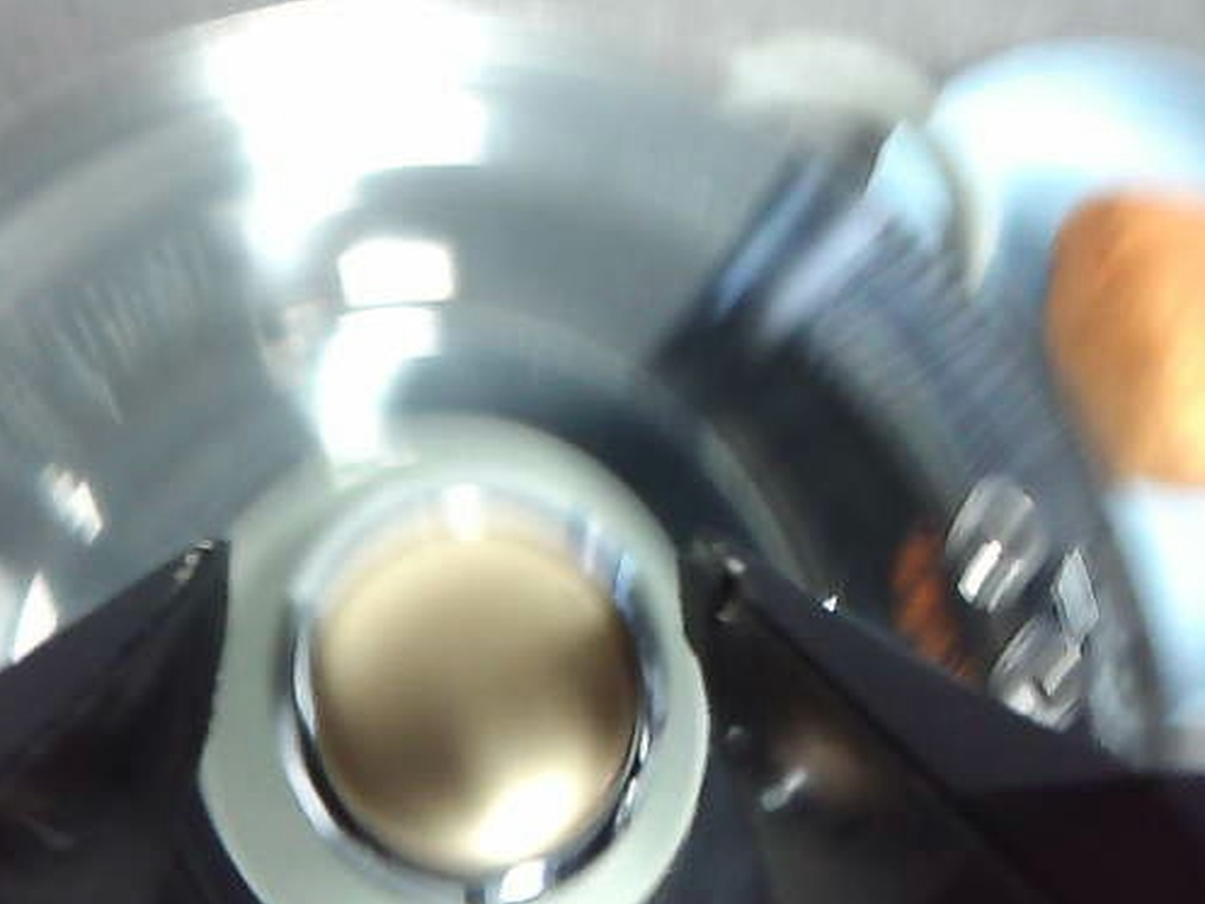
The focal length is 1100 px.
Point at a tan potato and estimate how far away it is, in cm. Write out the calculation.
Pixel: (1133, 284)
Opposite edges: (1132, 195), (1132, 476)
Size in pixels = 476 - 195 = 281 px
Actual size ≈ 8.3 cm
Depth = focal length * actual size / size in pixels = 1100 * 8.3 / 281 = 32.5 cm
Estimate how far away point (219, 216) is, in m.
0.22
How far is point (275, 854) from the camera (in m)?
0.13
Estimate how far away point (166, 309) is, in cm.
22.8
